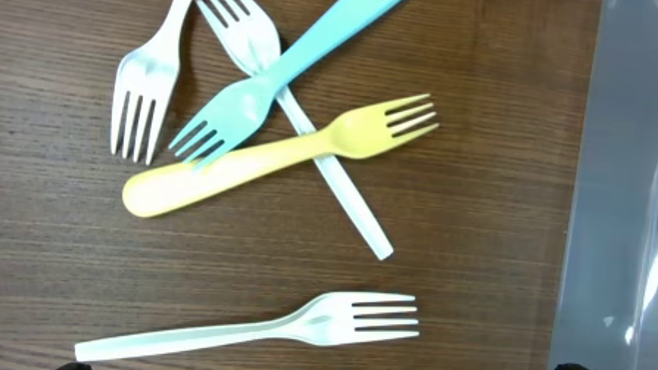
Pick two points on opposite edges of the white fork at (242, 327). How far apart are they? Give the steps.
True size: about 16.9 cm
Edges: (77, 344), (416, 310)
Size in pixels = sqrt((416 - 77)^2 + (344 - 310)^2) = 341 px
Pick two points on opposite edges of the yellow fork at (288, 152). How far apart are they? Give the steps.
True size: about 16.3 cm
Edges: (124, 198), (434, 113)
Size in pixels = sqrt((434 - 124)^2 + (198 - 113)^2) = 321 px
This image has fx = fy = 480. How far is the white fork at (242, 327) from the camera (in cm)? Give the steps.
Depth = focal length * true size / size in pixels = 480 * 16.9 / 341 = 23.8 cm
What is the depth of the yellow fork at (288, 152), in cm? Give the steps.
Depth = focal length * true size / size in pixels = 480 * 16.3 / 321 = 24.4 cm
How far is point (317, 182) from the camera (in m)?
0.25
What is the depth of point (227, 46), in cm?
23.1
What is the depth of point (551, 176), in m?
0.26
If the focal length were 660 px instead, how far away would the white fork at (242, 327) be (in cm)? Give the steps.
Depth = focal length * true size / size in pixels = 660 * 16.9 / 341 = 32.7 cm
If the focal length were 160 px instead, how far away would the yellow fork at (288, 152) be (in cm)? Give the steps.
Depth = focal length * true size / size in pixels = 160 * 16.3 / 321 = 8.1 cm
